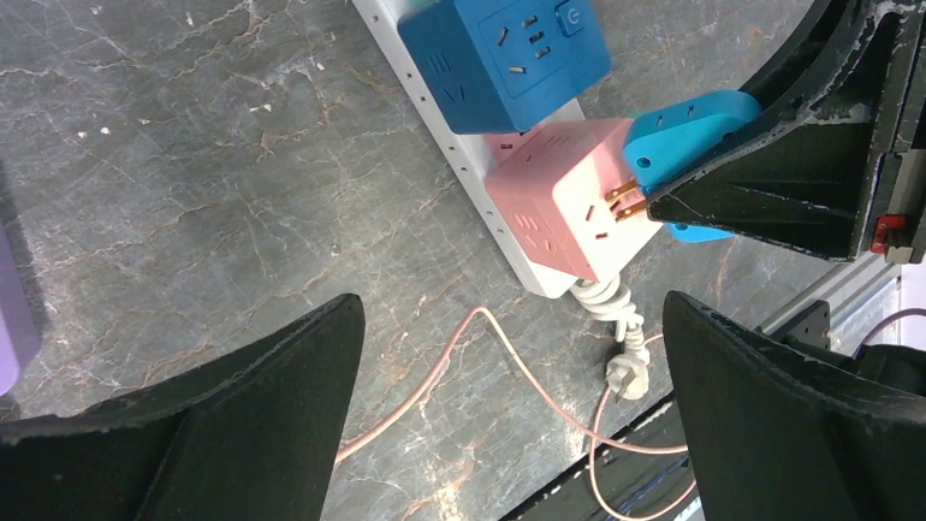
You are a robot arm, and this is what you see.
The distance between the camera and the purple power strip comes out to 18.2 cm.
The distance between the camera and the bright blue plastic plug at pixel (681, 130) comes out to 19.8 cm.
To bring the tool in line with the bright blue plastic plug at pixel (681, 130), nudge it right.
To line the gripper up with the purple power strip, it needs to move 17.6 cm left.
